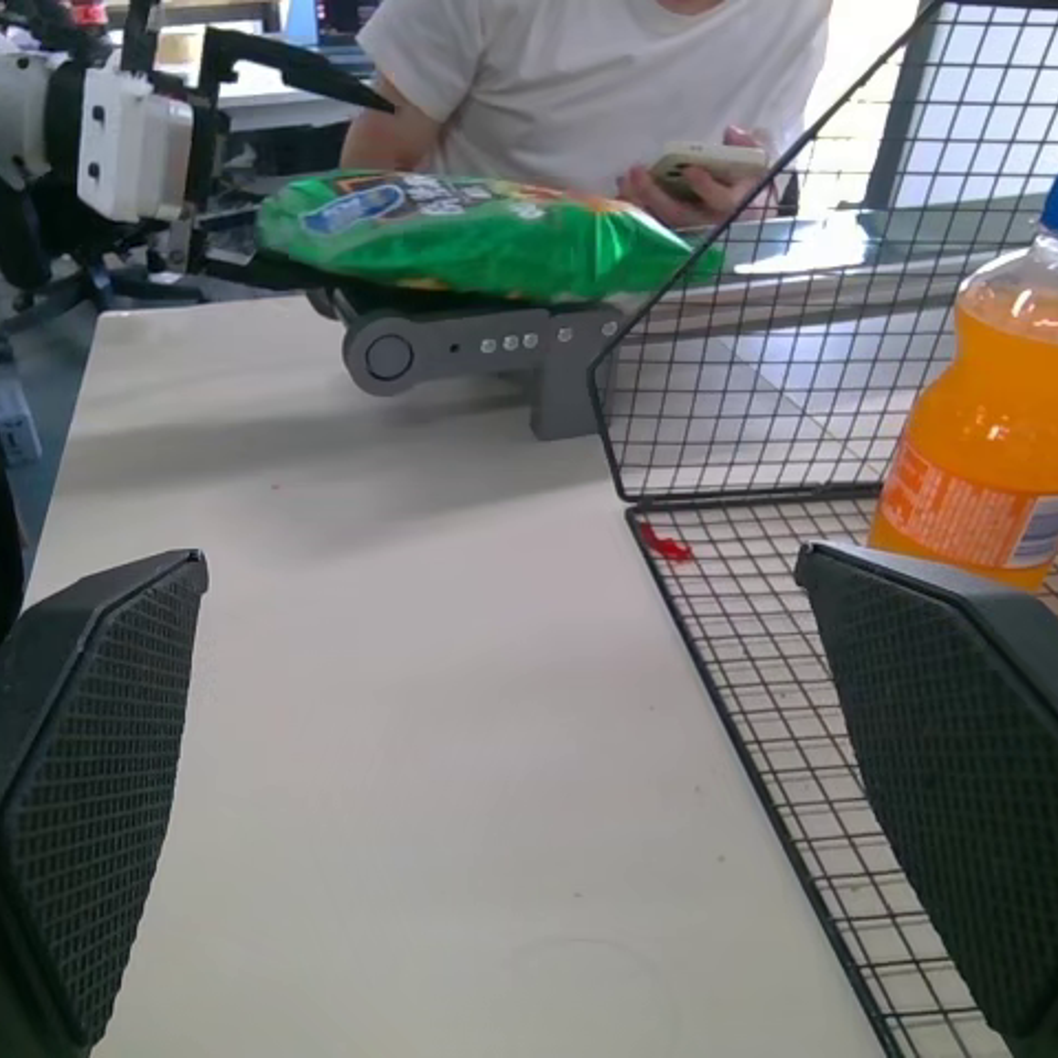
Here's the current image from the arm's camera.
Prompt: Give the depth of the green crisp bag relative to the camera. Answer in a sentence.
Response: It's about 40.7 cm away.

